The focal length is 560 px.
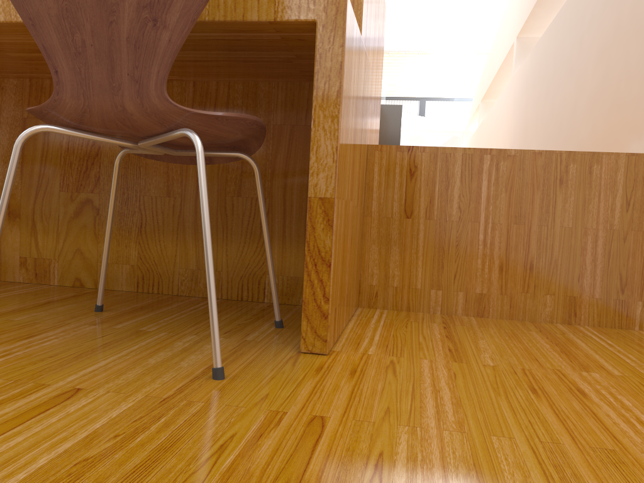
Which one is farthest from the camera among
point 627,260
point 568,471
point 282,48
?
point 627,260

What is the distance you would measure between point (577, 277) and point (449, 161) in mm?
413

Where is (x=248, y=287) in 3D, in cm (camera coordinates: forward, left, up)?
(143, 19, -12)

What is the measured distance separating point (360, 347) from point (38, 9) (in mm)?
755

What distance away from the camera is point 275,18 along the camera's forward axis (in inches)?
36.7

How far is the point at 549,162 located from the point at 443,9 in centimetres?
729

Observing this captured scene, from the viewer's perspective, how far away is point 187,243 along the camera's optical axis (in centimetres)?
146

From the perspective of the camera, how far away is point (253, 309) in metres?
1.33

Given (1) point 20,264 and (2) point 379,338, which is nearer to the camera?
(2) point 379,338

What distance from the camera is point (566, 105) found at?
2.31 metres

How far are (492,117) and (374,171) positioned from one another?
12.3 ft

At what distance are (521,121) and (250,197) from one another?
2.46m

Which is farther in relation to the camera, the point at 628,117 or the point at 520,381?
the point at 628,117

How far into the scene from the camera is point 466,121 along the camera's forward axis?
25.1ft

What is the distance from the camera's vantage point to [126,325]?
43.2 inches

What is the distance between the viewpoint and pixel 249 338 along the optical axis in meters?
1.04

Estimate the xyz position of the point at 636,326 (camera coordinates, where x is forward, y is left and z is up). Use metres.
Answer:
(1.32, -0.74, -0.20)

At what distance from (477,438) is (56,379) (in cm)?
55

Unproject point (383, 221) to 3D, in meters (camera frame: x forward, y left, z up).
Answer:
(1.41, -0.16, 0.05)

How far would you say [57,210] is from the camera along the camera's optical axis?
152 centimetres

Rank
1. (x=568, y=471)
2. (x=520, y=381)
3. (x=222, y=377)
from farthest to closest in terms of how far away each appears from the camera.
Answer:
(x=520, y=381)
(x=222, y=377)
(x=568, y=471)

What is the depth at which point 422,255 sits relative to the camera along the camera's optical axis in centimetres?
140

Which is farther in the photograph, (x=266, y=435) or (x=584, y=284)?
(x=584, y=284)
